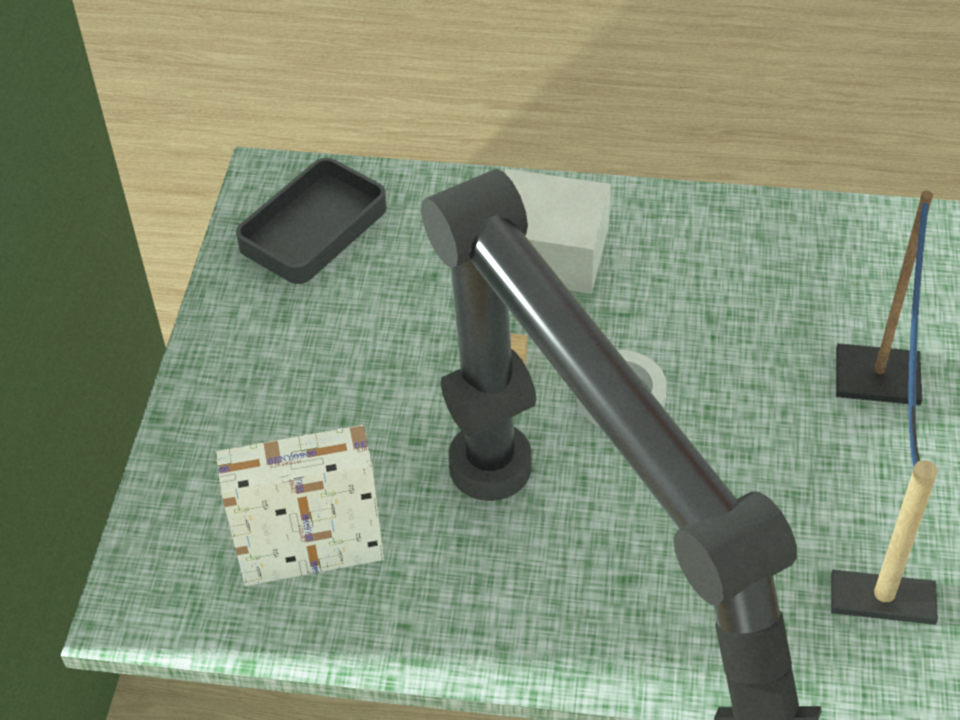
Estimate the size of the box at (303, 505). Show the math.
Physical size ≈ 15.7 cm
Opposite edges: (228, 519), (374, 492)
Size in the image = √((374 - 228)² + (519 - 492)²) = 148 px
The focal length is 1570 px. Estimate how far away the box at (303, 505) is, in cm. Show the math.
Distance from the camera = focal length · physical size / size in the image = 1570 · 15.7 / 148 = 166.5 cm
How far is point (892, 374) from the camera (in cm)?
191.7
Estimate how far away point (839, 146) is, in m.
3.305
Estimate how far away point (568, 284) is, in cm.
202.9
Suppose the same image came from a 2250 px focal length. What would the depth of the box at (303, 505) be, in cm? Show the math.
Distance from the camera = focal length · physical size / size in the image = 2250 · 15.7 / 148 = 238.7 cm
